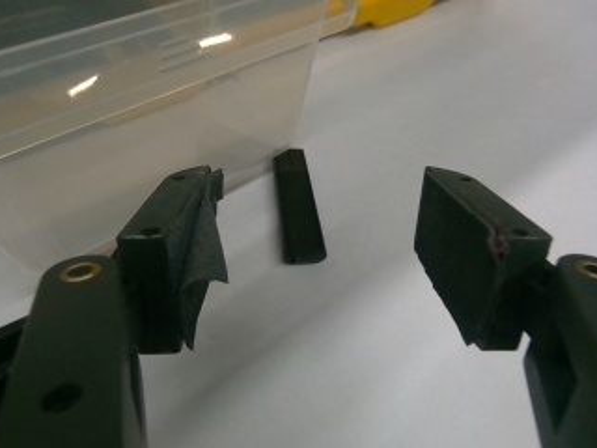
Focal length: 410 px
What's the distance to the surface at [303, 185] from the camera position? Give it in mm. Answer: Approx. 191 millimetres
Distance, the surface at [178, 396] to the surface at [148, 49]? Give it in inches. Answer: Approx. 4.5 inches
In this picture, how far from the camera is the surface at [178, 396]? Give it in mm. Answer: Approx. 142 millimetres
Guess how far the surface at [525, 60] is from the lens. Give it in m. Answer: Approx. 0.291 metres
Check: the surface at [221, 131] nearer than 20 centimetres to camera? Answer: Yes
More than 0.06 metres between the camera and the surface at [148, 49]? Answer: Yes
